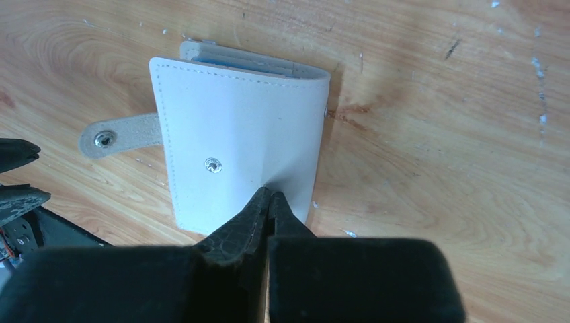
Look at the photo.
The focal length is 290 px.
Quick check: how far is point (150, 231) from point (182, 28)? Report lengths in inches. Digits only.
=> 6.5
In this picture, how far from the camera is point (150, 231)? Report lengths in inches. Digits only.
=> 9.3
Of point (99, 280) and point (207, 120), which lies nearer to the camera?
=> point (99, 280)
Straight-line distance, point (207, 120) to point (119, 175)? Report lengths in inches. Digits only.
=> 5.0
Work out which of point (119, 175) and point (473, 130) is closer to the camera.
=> point (473, 130)
